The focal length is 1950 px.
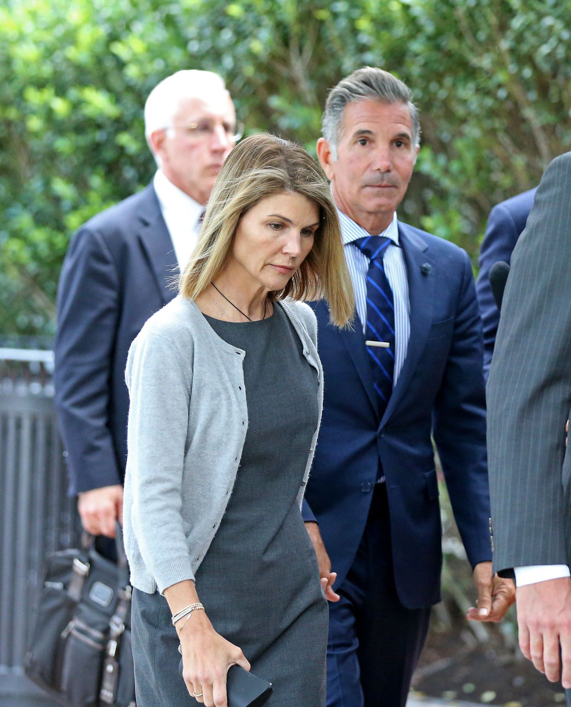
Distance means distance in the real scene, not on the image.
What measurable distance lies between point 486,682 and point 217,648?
6004 millimetres

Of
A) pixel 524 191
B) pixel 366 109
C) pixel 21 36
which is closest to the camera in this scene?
pixel 366 109

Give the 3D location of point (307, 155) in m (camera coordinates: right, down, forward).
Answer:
(0.05, -0.48, 4.73)

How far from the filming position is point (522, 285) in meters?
4.02

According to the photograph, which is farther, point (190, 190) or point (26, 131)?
point (26, 131)

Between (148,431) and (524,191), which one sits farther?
(524,191)

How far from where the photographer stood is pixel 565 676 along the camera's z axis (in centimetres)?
375

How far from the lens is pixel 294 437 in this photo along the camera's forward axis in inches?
181

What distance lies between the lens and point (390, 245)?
6.13 meters

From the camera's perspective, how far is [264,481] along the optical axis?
4.50 metres

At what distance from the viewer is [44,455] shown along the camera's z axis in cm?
902

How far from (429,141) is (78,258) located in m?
3.32

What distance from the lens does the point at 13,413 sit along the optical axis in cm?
912

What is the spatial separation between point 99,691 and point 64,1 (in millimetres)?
6310

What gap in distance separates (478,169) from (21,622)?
9.85 feet

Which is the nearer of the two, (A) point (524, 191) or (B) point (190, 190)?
(B) point (190, 190)

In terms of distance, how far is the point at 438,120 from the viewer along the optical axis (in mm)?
9508

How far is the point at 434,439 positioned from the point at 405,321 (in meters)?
0.86

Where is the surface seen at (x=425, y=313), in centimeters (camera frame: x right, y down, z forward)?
(43, -12, 596)

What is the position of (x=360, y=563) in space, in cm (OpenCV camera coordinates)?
(22, 63, 582)

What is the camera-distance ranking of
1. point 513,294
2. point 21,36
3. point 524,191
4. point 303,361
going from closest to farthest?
point 513,294, point 303,361, point 524,191, point 21,36

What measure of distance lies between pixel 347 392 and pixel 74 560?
5.53ft

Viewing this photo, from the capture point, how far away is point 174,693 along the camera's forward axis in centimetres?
429
